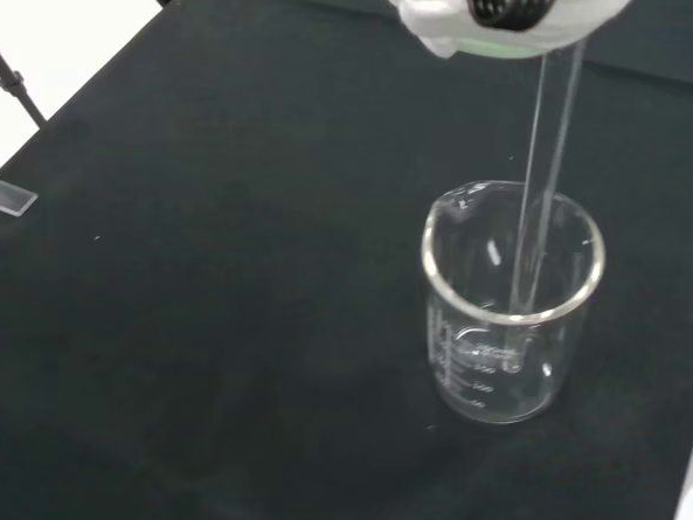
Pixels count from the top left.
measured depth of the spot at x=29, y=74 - 116 centimetres
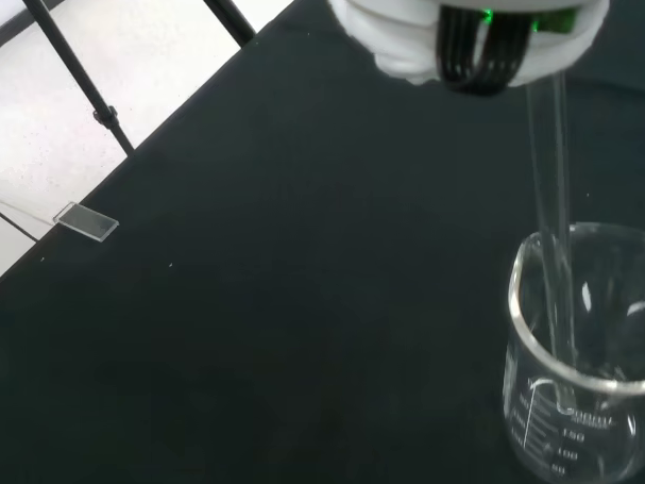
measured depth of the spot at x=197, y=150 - 47 centimetres
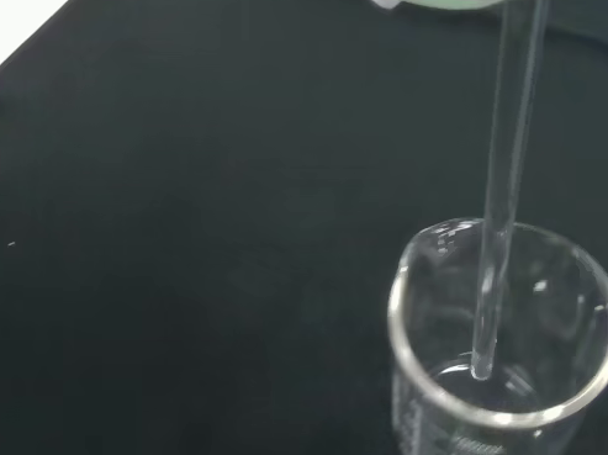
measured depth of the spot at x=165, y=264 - 37 centimetres
